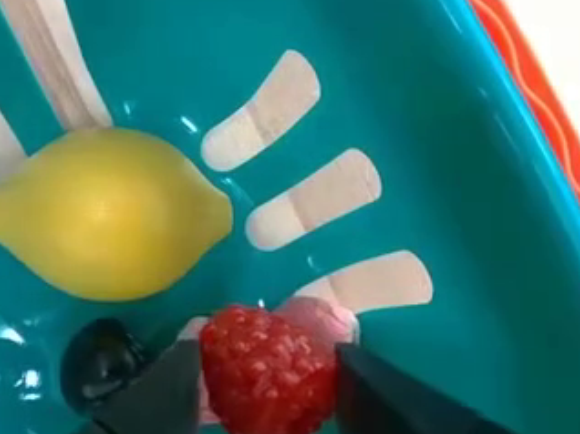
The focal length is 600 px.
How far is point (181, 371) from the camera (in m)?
0.092
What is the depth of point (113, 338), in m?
0.163
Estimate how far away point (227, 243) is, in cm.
17.2
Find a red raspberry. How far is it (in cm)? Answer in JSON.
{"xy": [269, 389], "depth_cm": 10.0}
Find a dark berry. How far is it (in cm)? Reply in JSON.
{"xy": [103, 360], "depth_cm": 16.0}
